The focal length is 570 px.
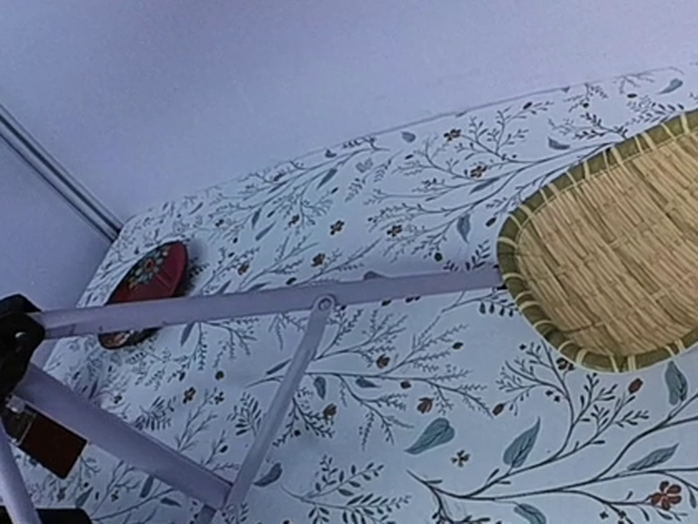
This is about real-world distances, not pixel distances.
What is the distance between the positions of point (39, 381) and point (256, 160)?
0.52 m

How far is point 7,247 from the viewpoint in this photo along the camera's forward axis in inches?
30.97

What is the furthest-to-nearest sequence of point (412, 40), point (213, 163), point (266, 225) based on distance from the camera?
point (213, 163)
point (266, 225)
point (412, 40)

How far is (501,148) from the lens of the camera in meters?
0.49

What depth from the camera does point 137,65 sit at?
639 millimetres

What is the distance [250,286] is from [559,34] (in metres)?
0.38

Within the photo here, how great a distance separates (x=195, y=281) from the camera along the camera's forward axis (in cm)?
63.6

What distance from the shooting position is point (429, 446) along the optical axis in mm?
337

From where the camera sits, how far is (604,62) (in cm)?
46.3

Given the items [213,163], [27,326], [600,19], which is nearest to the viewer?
[27,326]

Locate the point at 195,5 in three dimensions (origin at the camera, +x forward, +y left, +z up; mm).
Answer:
(549, 165, 273)

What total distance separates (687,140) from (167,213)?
70.2 centimetres

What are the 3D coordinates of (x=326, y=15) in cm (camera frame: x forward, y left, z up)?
(52.0, 2.4, 24.1)

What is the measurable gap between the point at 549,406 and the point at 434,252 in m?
0.17

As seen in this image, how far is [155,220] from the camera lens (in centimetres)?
83.7

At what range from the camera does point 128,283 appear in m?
0.71

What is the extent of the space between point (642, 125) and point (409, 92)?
242mm

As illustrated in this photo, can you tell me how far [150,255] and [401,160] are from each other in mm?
360

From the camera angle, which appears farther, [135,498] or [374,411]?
[135,498]

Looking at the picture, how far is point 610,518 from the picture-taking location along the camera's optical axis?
247mm

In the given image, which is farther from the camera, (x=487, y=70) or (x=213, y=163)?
(x=213, y=163)

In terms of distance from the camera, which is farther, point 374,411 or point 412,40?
point 412,40

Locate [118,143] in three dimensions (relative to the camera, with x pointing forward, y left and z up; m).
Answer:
(0.769, 0.334, 0.174)
